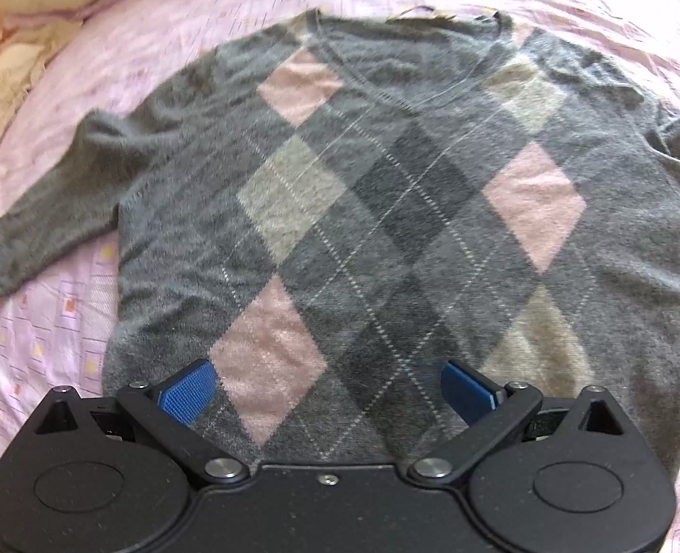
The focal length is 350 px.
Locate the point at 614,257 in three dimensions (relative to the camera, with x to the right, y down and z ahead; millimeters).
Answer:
(167, -12, 169)

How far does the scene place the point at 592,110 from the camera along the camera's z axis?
20.2 centimetres

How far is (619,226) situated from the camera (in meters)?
0.173

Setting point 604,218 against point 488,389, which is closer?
point 488,389

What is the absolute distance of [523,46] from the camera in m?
0.230

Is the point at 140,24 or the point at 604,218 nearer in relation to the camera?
the point at 604,218

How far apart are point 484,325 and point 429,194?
8.1cm

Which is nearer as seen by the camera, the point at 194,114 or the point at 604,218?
the point at 604,218

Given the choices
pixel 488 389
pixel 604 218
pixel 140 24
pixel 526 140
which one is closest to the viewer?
pixel 488 389

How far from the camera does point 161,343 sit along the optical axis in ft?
0.635

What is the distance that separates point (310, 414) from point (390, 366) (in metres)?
0.048

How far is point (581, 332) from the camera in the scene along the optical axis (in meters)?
0.162

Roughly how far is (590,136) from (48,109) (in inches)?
24.84

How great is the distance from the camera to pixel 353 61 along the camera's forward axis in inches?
9.60

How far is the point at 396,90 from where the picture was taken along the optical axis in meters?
0.229

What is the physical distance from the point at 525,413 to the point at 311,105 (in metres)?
0.233

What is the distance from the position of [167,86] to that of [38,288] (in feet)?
0.726

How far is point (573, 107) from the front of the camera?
8.08 inches

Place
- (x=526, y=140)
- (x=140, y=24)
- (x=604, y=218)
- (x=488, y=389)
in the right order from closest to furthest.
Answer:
(x=488, y=389)
(x=604, y=218)
(x=526, y=140)
(x=140, y=24)

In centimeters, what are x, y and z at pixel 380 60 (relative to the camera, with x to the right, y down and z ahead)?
(3.2, -16.9, 24.2)

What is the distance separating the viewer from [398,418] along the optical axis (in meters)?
0.168

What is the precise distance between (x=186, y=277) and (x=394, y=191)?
136mm

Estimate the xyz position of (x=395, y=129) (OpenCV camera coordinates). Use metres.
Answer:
(0.037, -0.096, 0.217)
